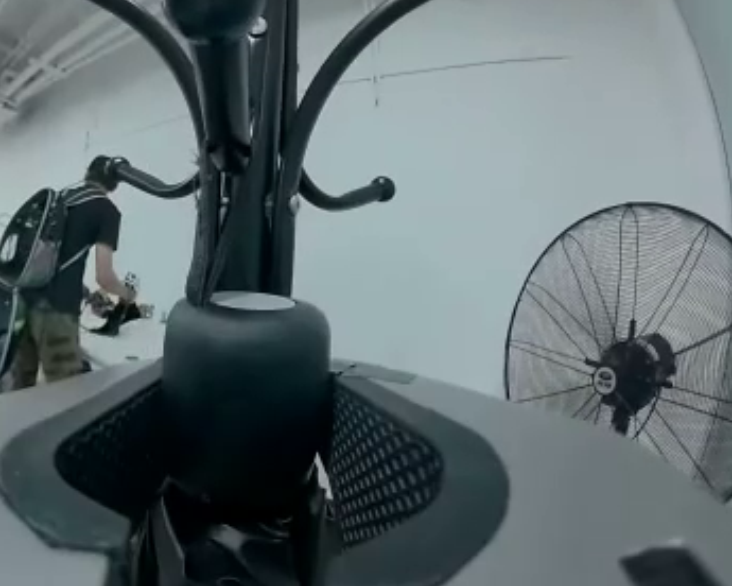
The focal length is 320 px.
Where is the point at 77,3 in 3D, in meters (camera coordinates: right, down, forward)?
(-2.162, -2.244, 1.135)

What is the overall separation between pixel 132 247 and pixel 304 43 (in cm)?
170.3

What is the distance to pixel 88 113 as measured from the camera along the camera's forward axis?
1764 millimetres

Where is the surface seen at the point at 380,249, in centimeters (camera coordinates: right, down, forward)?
(6.7, -18.4, 142.9)

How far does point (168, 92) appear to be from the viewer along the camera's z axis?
5.154 feet

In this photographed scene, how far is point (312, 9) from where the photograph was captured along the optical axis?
4.392 feet

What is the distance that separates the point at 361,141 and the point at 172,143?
122.2 centimetres

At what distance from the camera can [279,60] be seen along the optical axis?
5.56 inches

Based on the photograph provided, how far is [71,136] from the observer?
1829 millimetres

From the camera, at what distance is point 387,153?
1375 mm

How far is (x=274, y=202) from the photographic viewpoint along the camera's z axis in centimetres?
15.6

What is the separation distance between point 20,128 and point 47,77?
178.0 cm

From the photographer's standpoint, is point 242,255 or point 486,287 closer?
point 242,255

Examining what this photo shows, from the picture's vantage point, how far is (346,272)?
1470 mm

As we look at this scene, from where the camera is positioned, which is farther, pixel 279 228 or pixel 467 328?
pixel 467 328

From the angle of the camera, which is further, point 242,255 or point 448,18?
point 448,18

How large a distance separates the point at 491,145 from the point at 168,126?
1869mm

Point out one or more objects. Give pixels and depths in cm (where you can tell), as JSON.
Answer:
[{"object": "coat stand", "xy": [268, 79], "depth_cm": 13.7}, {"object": "black speaker", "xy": [245, 370], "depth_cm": 8.6}, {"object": "standing fan", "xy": [639, 347]}]
